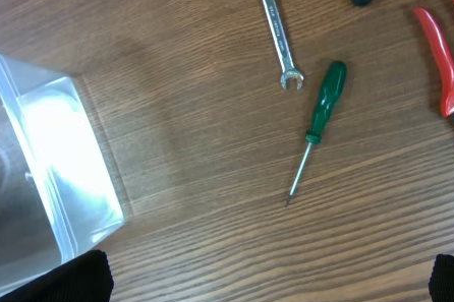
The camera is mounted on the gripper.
Need the left-right offset of the screwdriver @ (332,85) wrt the fingertips.
Around 5.2 cm to the right.

How should I move, left or right, to get my gripper in line with the wrench?
That's right.

Say how far the tool tip is from the container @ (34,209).
approx 35.0 cm

how far forward must the claw go to be level with the wrench
22.6 cm or so.

fingertips to the screwdriver @ (332,85), forward component along the gripper's axis only?
20.6 cm ahead.

Hand frame: the wrench's up/down offset from the tool axis?
Approximately 0.9 cm up.

